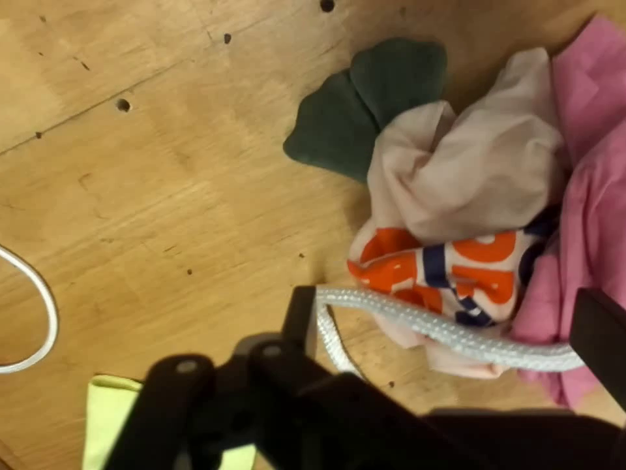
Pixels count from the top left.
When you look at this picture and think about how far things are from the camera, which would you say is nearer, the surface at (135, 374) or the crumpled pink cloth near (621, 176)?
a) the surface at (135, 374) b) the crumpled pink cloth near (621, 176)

b

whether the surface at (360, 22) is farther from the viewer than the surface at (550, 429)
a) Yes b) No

a

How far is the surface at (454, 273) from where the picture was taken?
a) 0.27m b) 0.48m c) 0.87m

a

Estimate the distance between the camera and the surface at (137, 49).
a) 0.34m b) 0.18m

a

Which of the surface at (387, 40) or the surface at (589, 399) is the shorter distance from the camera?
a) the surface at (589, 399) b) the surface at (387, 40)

b

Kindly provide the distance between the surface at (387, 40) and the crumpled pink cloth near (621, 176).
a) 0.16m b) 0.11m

a

